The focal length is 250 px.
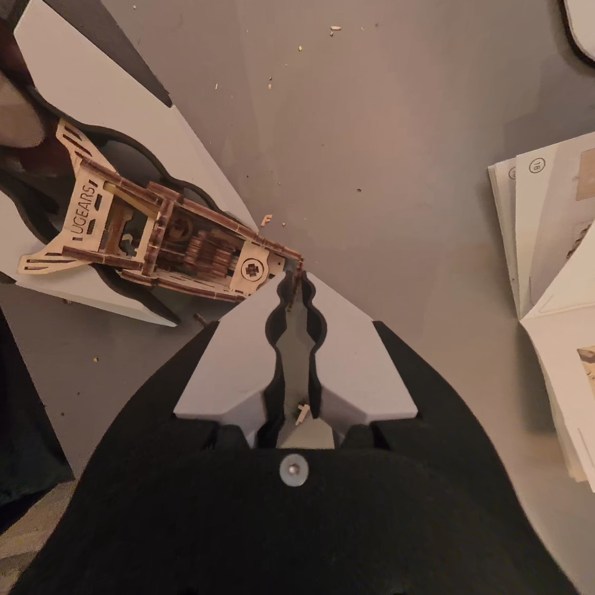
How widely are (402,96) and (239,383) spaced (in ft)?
0.553

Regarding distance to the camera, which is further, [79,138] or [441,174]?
[441,174]

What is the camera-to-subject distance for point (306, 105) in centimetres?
14.5

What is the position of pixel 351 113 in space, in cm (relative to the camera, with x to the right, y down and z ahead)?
(3.1, -10.5, 14.2)

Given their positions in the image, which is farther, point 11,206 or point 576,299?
point 576,299

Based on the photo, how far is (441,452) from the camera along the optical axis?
5.6cm

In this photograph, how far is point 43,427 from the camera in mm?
211

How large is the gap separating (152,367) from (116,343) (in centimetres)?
3.2

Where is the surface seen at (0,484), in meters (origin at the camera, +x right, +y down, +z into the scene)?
(-0.273, 0.172, 0.230)

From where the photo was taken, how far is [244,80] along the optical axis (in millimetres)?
147

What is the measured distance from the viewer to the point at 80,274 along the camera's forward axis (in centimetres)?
10.5

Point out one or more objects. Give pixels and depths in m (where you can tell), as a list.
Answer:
- thin dark wooden strip (297, 285): 0.133 m
- model (167, 238)

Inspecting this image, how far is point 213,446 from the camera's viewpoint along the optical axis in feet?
0.195

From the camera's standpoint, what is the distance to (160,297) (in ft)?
0.562

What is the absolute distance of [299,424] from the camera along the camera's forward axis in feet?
0.553

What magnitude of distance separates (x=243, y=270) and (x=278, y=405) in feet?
0.272

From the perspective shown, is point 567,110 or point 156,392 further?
point 567,110

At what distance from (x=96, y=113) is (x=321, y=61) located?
0.121 meters
